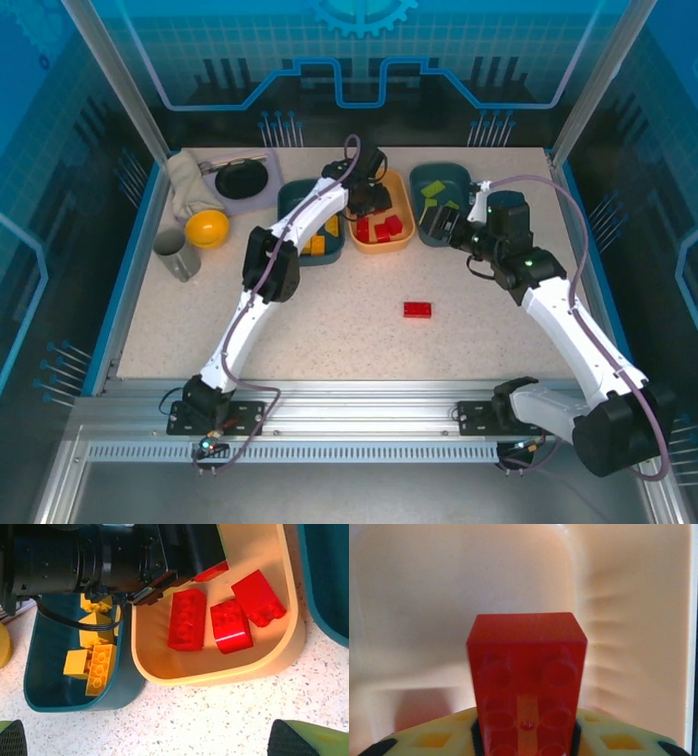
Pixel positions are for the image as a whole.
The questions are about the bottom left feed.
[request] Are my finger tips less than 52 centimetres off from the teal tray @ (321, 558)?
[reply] Yes.
